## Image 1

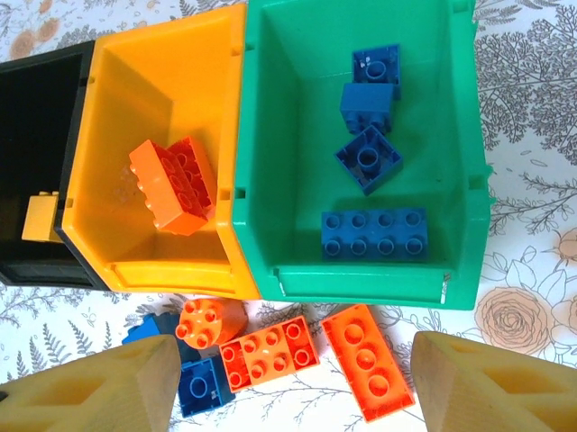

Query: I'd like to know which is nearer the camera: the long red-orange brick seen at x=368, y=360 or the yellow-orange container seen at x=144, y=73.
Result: The long red-orange brick.
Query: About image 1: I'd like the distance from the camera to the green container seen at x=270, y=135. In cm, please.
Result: 21 cm.
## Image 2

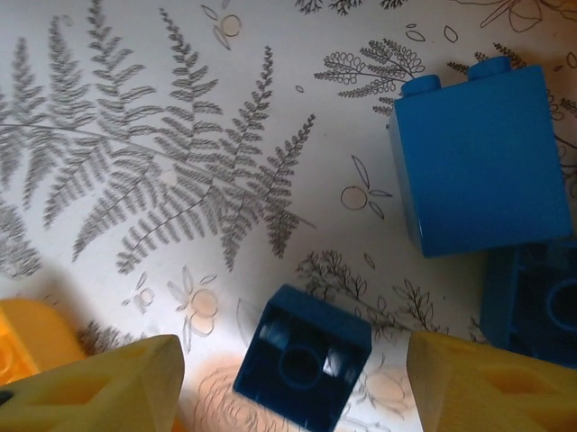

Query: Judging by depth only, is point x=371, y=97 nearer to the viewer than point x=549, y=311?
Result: No.
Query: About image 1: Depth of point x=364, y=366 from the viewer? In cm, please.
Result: 21 cm.
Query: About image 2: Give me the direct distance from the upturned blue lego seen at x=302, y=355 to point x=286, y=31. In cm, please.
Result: 10 cm.
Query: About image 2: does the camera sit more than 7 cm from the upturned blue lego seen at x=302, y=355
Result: Yes.
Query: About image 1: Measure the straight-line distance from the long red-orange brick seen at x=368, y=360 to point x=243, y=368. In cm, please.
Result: 8 cm.
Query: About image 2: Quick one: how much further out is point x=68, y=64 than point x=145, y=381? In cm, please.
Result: 6 cm.
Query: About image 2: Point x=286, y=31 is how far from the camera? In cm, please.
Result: 12 cm.
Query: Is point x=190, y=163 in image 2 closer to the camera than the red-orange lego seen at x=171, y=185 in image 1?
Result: Yes.
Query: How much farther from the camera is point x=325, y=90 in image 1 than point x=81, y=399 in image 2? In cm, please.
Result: 19 cm.
